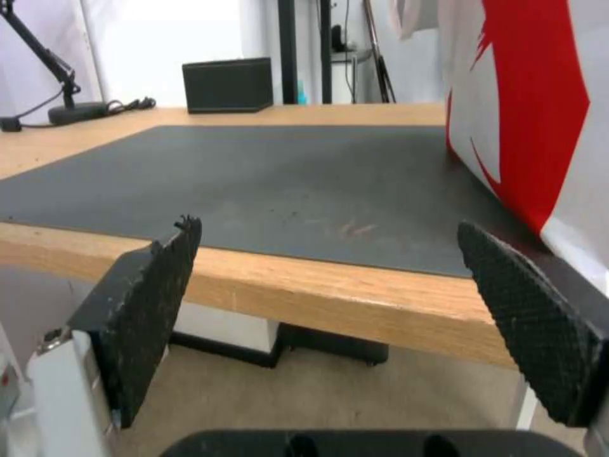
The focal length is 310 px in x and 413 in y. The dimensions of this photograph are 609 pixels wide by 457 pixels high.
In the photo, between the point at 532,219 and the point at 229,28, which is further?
the point at 229,28

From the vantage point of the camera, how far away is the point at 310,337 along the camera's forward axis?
1.291 metres

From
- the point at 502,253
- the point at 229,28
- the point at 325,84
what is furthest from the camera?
the point at 325,84

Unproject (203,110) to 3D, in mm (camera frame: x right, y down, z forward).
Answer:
(-270, -231, 820)

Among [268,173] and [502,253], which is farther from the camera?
[268,173]

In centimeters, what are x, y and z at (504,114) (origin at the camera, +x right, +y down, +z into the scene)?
(14.2, -6.0, 22.0)

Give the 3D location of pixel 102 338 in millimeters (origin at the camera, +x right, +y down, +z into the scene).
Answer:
(-45, 19, 68)

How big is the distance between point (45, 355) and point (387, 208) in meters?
0.274

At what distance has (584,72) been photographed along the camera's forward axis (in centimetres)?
16.7

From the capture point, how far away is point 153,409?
1126mm

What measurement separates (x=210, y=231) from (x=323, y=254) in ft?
0.365

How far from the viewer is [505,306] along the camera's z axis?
99 mm

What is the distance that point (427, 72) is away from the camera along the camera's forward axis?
2739 millimetres

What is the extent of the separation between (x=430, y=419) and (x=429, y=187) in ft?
2.977

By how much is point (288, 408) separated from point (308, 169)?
87.7 centimetres

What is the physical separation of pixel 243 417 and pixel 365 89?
6.365 ft

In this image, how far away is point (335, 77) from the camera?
1.882m

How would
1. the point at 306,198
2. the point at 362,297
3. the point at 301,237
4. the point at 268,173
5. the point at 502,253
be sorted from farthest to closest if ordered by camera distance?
1. the point at 268,173
2. the point at 306,198
3. the point at 301,237
4. the point at 362,297
5. the point at 502,253

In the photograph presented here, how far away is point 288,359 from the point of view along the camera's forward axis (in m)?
1.259

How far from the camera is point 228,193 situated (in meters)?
0.357

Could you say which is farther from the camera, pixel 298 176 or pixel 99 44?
pixel 99 44

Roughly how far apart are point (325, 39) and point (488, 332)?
140.0 centimetres

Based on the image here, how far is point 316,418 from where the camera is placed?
1.053 metres
